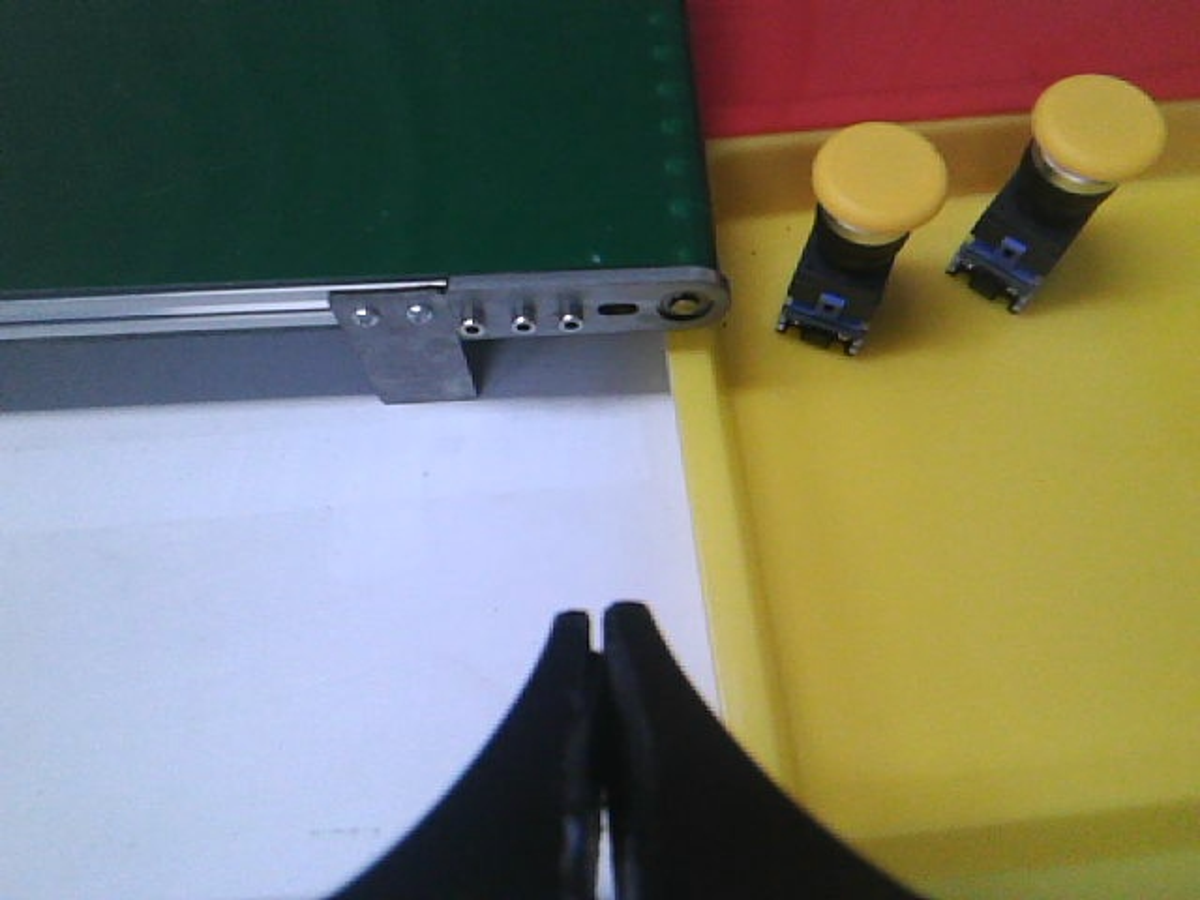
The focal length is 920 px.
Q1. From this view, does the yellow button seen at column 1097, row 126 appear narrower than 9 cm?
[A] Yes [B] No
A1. [A] Yes

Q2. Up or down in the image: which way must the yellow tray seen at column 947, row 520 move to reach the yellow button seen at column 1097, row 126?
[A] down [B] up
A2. [B] up

